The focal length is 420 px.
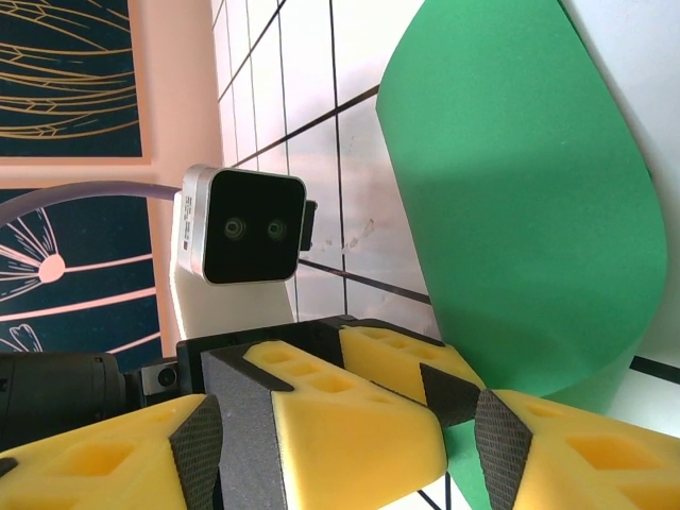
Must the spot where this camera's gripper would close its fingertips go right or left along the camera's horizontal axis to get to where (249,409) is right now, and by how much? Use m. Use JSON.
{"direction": "left", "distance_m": 0.025}

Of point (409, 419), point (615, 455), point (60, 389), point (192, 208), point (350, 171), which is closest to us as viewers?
point (615, 455)

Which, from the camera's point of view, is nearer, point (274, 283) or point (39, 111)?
point (274, 283)

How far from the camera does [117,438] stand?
0.232 feet

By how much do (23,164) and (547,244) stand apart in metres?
0.676

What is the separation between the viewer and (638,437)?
0.067 m

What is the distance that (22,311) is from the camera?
0.584 metres

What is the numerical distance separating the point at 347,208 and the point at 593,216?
155 millimetres

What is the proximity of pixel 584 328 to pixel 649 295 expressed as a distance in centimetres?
2.0

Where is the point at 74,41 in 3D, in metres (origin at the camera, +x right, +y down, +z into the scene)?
(-0.367, -0.302, 0.576)

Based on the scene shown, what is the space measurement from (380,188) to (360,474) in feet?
0.488

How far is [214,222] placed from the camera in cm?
15.0

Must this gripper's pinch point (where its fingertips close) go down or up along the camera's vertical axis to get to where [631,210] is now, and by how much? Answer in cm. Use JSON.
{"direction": "up", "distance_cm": 4.7}

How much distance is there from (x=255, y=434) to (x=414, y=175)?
0.125m

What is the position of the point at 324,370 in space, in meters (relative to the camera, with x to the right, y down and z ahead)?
(-0.004, 0.031, 0.117)

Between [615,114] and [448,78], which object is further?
[448,78]

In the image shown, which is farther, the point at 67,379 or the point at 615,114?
the point at 67,379

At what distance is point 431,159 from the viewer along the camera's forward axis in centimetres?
17.2

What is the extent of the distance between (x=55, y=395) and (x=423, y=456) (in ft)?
0.520

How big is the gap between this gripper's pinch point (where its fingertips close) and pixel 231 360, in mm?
43

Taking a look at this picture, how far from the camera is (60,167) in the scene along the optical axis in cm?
58.4

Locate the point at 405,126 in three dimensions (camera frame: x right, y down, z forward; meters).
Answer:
(0.029, -0.059, 0.187)

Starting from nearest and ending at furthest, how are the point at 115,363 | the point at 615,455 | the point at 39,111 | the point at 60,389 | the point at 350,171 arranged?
1. the point at 615,455
2. the point at 60,389
3. the point at 115,363
4. the point at 350,171
5. the point at 39,111

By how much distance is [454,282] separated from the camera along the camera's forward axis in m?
0.166

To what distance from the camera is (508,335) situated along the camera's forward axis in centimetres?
14.2

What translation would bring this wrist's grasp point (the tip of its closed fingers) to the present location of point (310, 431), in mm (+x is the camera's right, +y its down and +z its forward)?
(-9, 5, 2)

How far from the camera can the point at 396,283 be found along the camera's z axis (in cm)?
21.0
